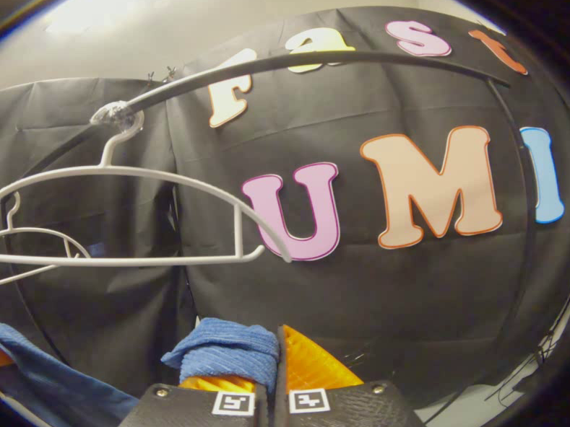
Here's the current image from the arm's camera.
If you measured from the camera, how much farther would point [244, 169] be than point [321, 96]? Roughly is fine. 14 cm
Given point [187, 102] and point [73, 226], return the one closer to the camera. Point [73, 226]
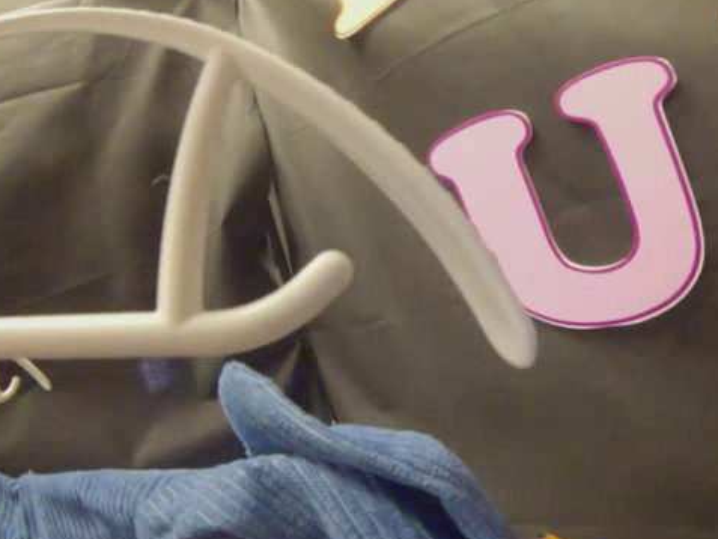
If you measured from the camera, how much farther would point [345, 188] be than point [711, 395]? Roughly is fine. 37 cm
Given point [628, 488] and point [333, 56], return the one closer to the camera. Point [628, 488]
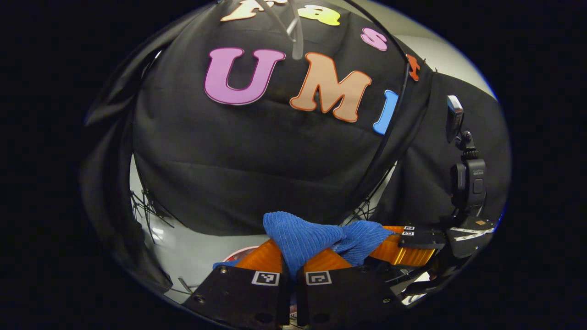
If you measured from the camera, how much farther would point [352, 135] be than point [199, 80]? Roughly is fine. 27 cm
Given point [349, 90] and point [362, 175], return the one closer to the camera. Point [349, 90]
